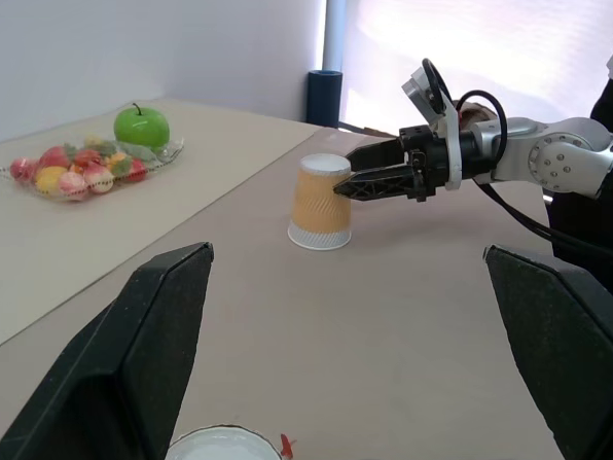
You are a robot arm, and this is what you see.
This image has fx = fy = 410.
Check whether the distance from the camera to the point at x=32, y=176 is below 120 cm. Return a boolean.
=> True
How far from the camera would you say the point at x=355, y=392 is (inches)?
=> Roughly 10.9 in
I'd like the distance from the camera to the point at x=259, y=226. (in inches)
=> Roughly 18.1 in
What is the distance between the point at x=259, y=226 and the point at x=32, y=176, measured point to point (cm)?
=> Roughly 28.5 cm
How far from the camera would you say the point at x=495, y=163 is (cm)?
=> Roughly 39.0 cm
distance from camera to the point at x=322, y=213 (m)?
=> Roughly 0.424 m
